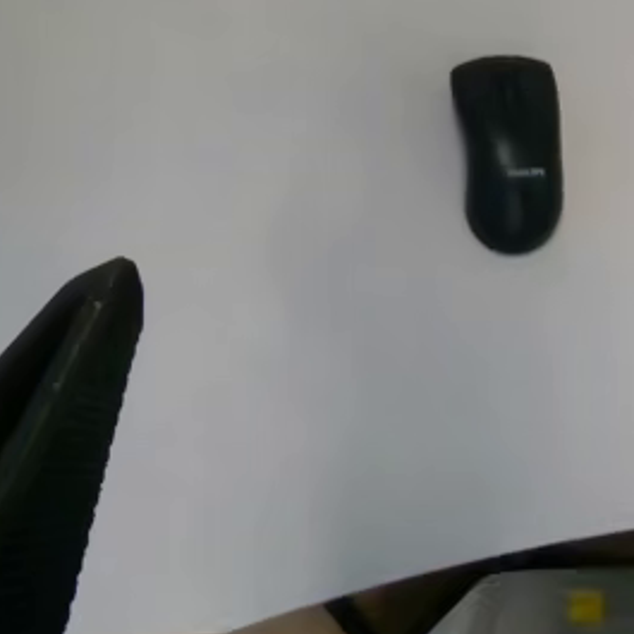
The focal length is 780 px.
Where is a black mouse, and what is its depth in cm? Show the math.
Location: (506, 84)
Endpoints: (500, 58), (524, 253)
Size in pixels = √((524 - 500)² + (253 - 58)²) = 196 px
Real size ≈ 10.7 cm
Distance = focal length × real size / size in pixels = 780 × 10.7 / 196 = 42.6 cm
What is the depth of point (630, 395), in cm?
42.9
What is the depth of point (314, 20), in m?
0.442
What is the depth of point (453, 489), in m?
0.410
